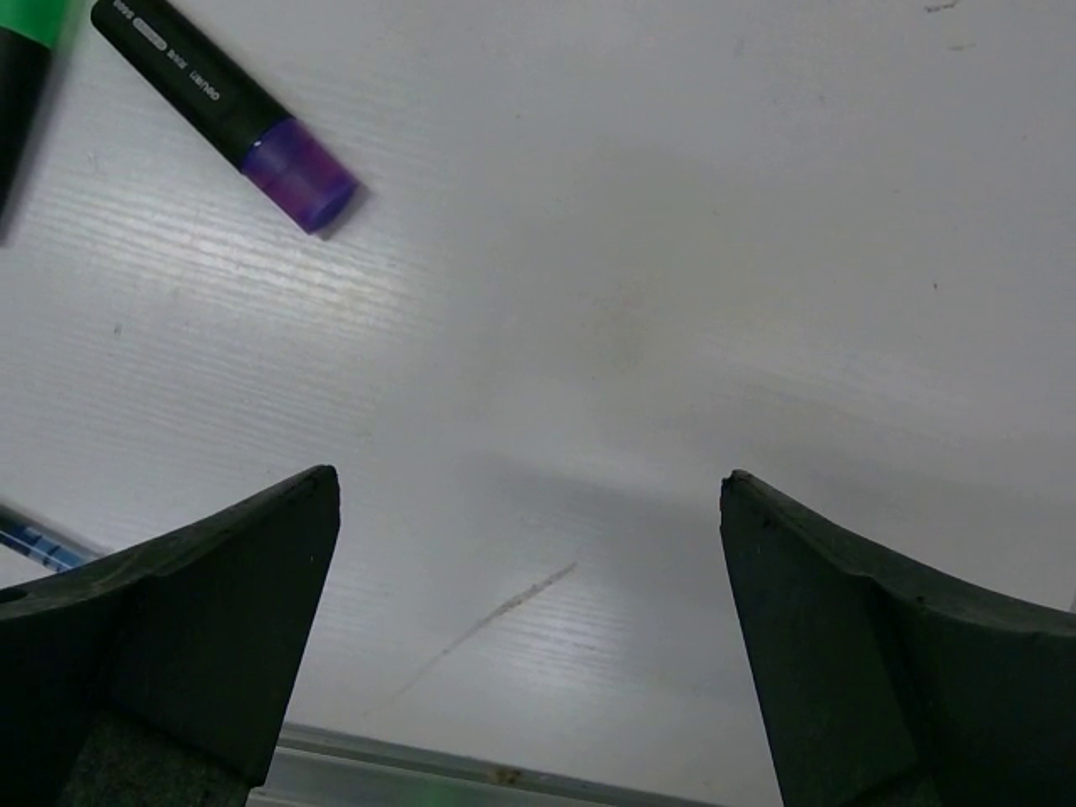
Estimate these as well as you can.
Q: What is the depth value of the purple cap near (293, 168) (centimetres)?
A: around 23 centimetres
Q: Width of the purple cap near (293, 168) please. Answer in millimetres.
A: around 25 millimetres
